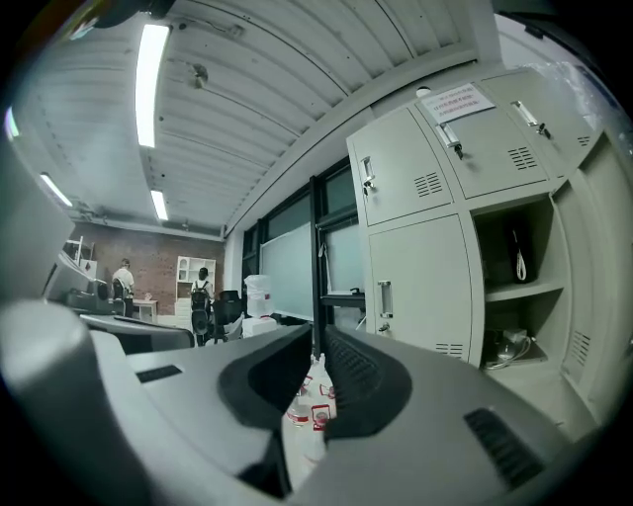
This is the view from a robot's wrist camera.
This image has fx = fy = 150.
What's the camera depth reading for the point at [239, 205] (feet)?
Approximately 9.7 ft
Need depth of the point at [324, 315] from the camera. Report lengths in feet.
Approximately 5.2 ft
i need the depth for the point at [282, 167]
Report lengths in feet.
Approximately 6.0 ft
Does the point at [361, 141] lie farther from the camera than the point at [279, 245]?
Nope
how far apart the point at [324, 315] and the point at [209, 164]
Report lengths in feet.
Approximately 8.6 ft
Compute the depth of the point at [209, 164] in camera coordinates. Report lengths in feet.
Approximately 5.7 ft
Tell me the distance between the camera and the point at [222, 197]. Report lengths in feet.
Approximately 8.5 ft
